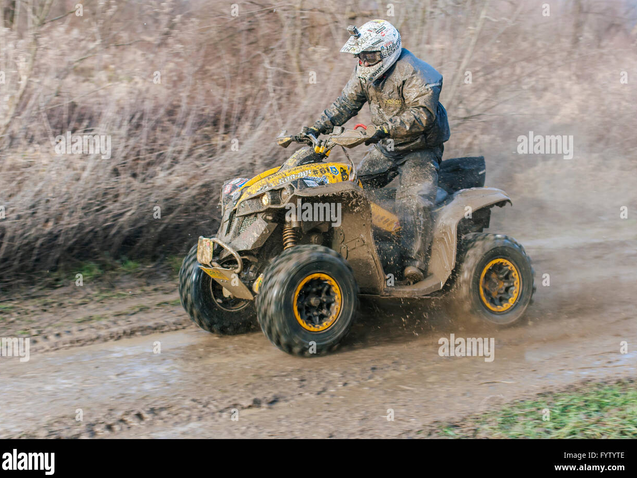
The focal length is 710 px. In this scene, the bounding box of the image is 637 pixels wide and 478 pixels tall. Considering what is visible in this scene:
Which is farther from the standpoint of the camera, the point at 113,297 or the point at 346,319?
the point at 113,297

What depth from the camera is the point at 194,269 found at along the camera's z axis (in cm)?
634

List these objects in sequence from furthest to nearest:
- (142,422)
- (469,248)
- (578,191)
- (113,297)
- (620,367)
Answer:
(578,191)
(113,297)
(469,248)
(620,367)
(142,422)

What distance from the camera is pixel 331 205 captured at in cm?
594

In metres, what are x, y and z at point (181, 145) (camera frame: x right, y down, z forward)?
(-1.84, -1.25, 9.53)

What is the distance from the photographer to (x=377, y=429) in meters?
4.31

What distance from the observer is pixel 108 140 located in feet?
29.9

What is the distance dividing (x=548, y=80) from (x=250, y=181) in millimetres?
11236

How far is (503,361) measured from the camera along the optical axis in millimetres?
5768

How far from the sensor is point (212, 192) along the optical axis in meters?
9.50

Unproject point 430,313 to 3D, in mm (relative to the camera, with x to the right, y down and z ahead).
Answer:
(1119, 739, 7092)

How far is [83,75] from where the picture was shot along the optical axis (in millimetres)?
9737

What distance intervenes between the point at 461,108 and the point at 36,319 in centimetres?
789

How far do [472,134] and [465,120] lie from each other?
0.38 meters

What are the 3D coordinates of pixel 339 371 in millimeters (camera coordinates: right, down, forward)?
(162, 1022, 5473)

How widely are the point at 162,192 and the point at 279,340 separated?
426cm

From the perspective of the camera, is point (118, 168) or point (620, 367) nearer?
point (620, 367)

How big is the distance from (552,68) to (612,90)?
1.65m

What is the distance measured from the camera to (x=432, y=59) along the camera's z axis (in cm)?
1198

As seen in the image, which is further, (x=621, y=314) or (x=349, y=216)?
(x=621, y=314)

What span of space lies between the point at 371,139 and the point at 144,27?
6.53 m

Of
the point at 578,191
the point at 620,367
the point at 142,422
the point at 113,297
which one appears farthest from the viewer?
the point at 578,191

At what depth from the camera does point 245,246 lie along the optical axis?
583cm
